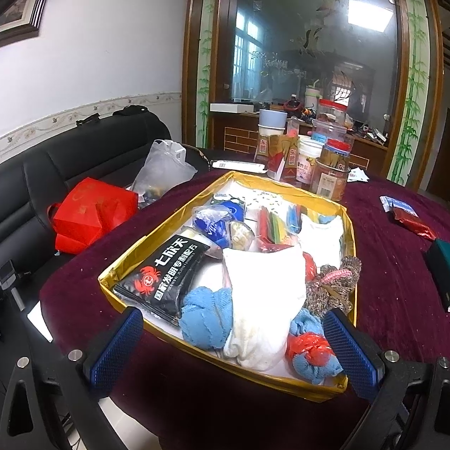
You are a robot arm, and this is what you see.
The gold-rimmed shallow box or the white cloth, which one's closer?

white cloth

The light blue knit or the black crab-print packet at pixel (166,273), which one's closer?

light blue knit

The plastic bag at pixel (162,167) or the red packet at pixel (414,222), which one's closer?

red packet

Does the light blue knit fit in 10 cm of space side to side?

yes

How much distance separates the camera from the red bag at pixel (91,213)? In cm, please. Just the number.

62.5

